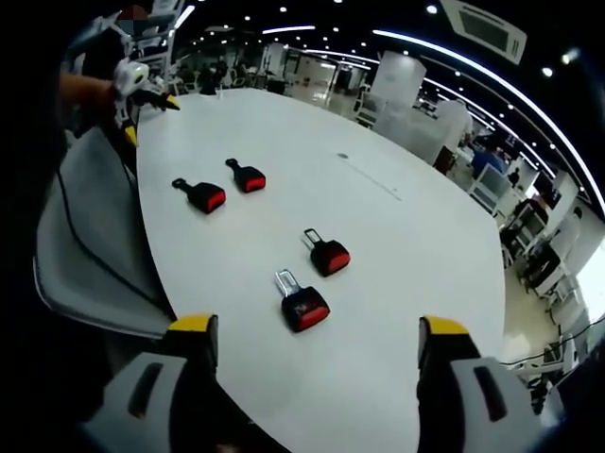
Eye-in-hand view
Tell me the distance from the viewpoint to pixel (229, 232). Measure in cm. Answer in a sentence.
The range from the camera to pixel (229, 232) is 31.7 cm.
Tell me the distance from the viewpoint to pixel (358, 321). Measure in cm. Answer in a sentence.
The range from the camera to pixel (358, 321) is 26.1 cm.
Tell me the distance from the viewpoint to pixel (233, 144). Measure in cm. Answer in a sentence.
The range from the camera to pixel (233, 144) is 54.6 cm.
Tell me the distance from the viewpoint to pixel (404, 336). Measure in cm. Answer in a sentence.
The range from the camera to pixel (404, 336) is 25.3 cm.
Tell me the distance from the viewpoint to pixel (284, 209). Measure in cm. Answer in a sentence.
The range from the camera to pixel (284, 209) is 38.8 cm.
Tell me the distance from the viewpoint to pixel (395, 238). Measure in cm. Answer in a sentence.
The range from the camera to pixel (395, 238) is 40.8 cm.
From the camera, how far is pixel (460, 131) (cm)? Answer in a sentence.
Looking through the camera, pixel (460, 131) is about 189.3 cm away.
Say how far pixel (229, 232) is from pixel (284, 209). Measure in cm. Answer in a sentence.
Measured in 3D, the distance from pixel (229, 232) to pixel (284, 209) is 12.0 cm.
